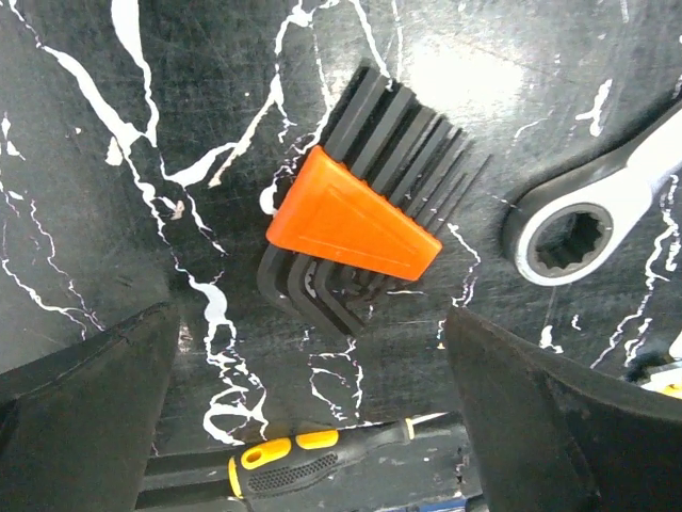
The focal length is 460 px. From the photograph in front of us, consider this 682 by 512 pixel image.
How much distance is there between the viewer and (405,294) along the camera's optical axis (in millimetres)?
169

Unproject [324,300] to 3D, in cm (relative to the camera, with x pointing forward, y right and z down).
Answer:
(15.8, -0.6, 1.5)

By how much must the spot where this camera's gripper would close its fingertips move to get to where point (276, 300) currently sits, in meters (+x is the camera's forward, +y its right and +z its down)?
(0.012, -0.012, -0.004)

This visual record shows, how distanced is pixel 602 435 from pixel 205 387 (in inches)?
5.70

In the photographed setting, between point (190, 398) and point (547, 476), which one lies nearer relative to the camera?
point (547, 476)

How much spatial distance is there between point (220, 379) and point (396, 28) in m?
0.14

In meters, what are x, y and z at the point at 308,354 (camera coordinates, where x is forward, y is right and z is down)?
(0.178, -0.013, 0.038)

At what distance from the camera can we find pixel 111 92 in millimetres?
116

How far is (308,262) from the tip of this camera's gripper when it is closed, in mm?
17

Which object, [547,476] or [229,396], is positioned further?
[229,396]

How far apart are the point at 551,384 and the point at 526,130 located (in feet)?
0.28

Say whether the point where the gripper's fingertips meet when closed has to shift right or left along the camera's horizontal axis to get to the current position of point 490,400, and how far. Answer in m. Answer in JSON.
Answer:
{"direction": "right", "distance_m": 0.047}

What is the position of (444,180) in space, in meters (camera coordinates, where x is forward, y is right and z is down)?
(0.145, 0.032, -0.023)

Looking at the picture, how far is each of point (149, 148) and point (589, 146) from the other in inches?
5.22

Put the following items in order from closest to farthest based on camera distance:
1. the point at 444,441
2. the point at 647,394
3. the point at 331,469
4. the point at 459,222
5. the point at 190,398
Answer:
1. the point at 647,394
2. the point at 459,222
3. the point at 190,398
4. the point at 331,469
5. the point at 444,441

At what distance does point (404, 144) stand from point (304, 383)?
0.341 feet

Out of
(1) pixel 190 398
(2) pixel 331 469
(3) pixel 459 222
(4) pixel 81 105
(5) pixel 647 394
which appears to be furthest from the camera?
(2) pixel 331 469

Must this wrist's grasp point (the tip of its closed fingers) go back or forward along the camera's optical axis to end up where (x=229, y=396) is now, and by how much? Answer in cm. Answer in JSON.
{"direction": "forward", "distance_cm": 3.5}

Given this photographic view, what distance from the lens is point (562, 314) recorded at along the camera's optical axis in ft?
0.61

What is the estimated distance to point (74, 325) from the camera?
0.15 m

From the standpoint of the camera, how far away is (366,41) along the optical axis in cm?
12.0

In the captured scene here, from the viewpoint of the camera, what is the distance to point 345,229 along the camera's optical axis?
13.7cm

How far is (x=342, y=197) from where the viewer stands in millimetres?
131

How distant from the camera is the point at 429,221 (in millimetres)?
152

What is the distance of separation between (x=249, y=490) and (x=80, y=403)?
0.435ft

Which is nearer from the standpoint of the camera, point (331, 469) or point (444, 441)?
point (331, 469)

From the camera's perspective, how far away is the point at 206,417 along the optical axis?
18.8 cm
